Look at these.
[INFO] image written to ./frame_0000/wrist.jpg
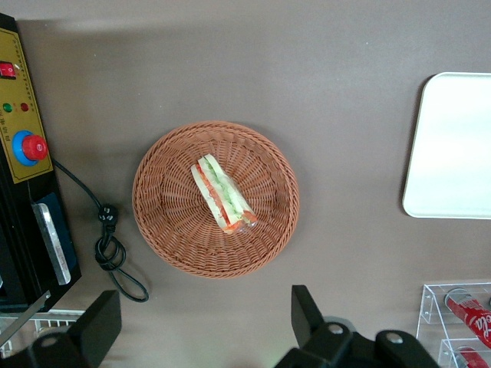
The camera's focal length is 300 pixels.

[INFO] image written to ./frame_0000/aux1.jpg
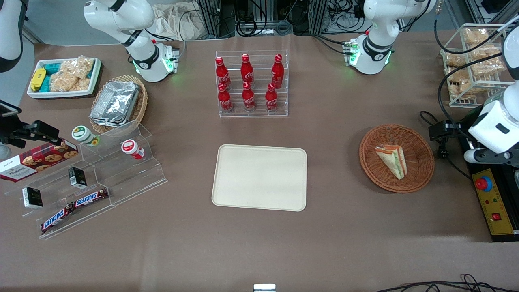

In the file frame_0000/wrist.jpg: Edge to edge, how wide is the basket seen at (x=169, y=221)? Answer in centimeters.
29.1 centimeters
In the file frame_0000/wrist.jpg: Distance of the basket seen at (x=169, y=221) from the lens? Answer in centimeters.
57.8 centimeters
